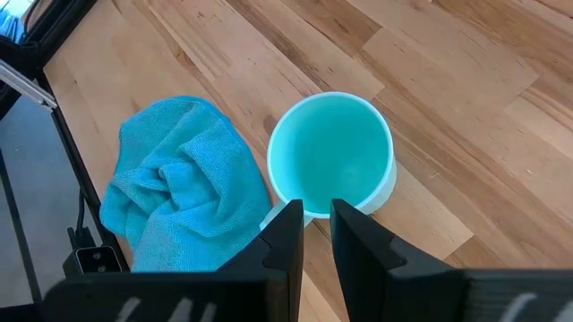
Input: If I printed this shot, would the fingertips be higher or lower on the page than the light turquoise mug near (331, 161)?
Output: In the shot, the fingertips appear lower than the light turquoise mug near (331, 161).
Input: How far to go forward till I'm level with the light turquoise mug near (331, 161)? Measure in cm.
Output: The light turquoise mug near (331, 161) is 16.5 cm ahead.
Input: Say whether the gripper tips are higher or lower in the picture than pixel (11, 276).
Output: The gripper tips are higher in the picture.
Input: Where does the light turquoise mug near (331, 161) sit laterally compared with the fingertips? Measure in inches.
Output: 1.1 in right, roughly.
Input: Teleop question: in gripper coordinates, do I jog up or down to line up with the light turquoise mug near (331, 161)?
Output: In the end effector's frame, pointing straight at the light turquoise mug near (331, 161) requires the gripper to move down.
